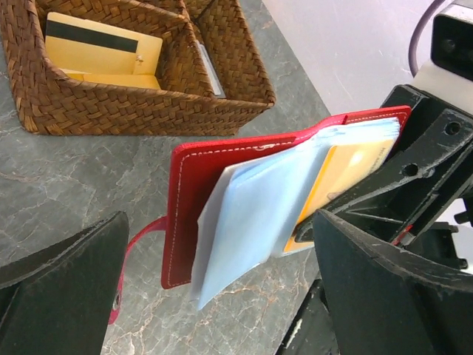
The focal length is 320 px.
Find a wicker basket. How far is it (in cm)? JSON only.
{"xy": [65, 106], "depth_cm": 24.1}
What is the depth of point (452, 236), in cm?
39.6
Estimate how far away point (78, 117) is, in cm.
26.0
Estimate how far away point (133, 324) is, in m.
0.262
